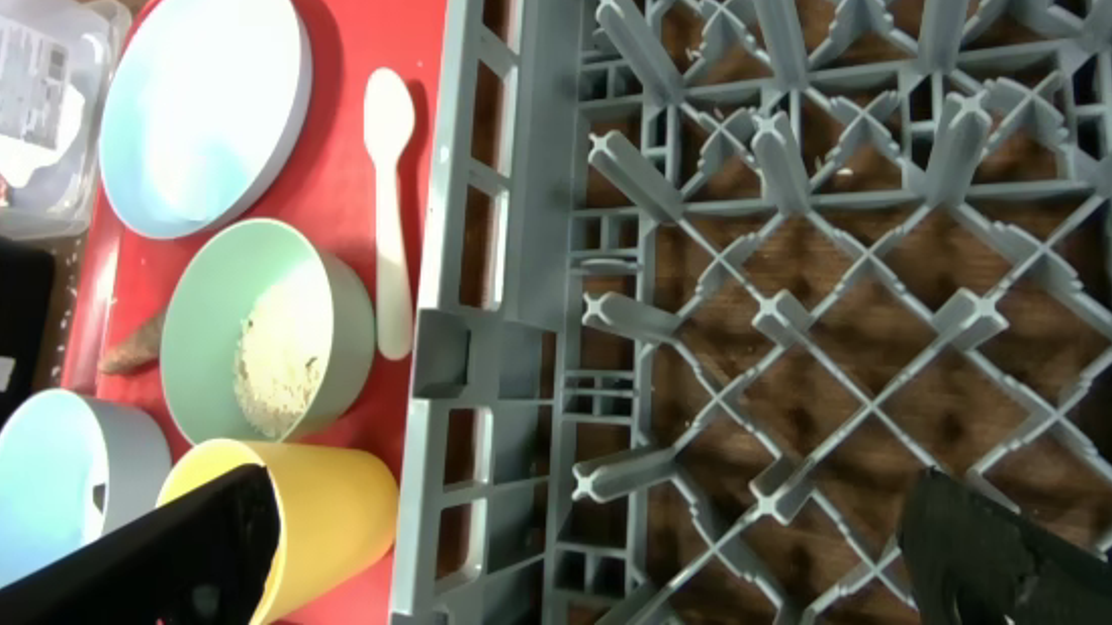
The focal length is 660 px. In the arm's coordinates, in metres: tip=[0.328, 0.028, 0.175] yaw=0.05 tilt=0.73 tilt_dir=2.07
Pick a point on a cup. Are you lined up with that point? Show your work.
Cup: pixel (322, 504)
Going straight down, the gripper lands at: (757, 439)
Offset right in the image: about -0.170 m
Offset up in the image: about -0.027 m
Image right, in the arm's axes = (cos(yaw), sin(yaw)) = (cos(0.05), sin(0.05)) = (0.999, 0.050)
Image up, in the arm's axes = (-sin(yaw), cos(yaw)) = (-0.050, 0.999)
Move = offset right * image right + offset up * image up = -0.170 * (0.999, 0.050) + (-0.027) * (-0.050, 0.999) = (-0.168, -0.035) m
Goal = tip + move = (0.328, 0.028) + (-0.168, -0.035) = (0.160, -0.007) m
Length of the move = sqrt((-0.168)^2 + (-0.035)^2) = 0.172 m
Lined up (within 0.02 m)? 0.172 >= 0.02, so no
